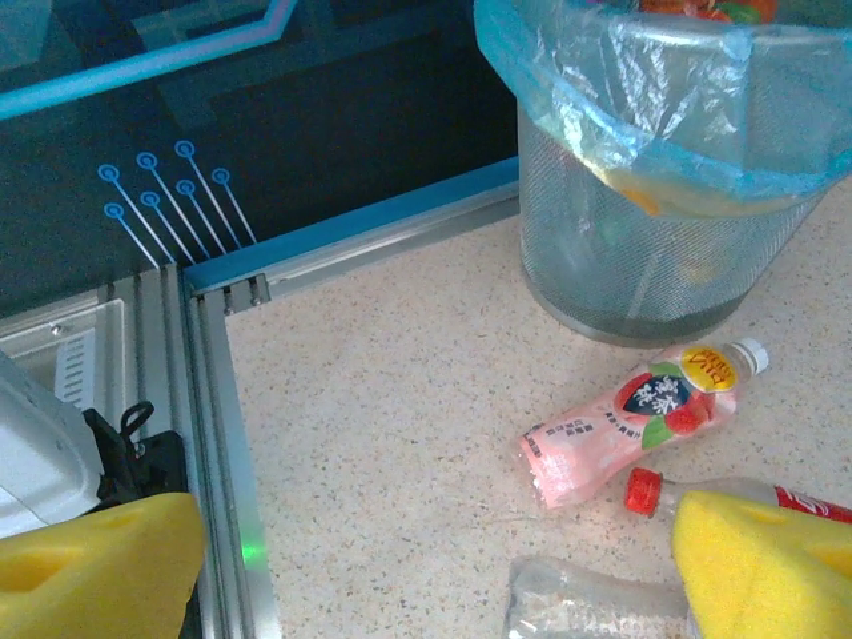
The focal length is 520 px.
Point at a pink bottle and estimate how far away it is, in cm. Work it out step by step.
Pixel: (639, 420)
Endpoints: (627, 380), (662, 442)
Apparent span = √((662 − 627)² + (442 − 380)²) = 71 px
Real span ≈ 4.9 cm
Depth = focal length × real span ÷ apparent span = 520 × 4.9 ÷ 71 = 35.9 cm
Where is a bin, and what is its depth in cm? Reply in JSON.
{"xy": [639, 254], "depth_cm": 36.5}
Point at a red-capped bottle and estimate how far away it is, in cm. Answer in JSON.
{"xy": [648, 491], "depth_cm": 35.0}
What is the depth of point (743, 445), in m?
0.403
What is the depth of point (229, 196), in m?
0.552
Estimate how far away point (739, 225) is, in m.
0.321
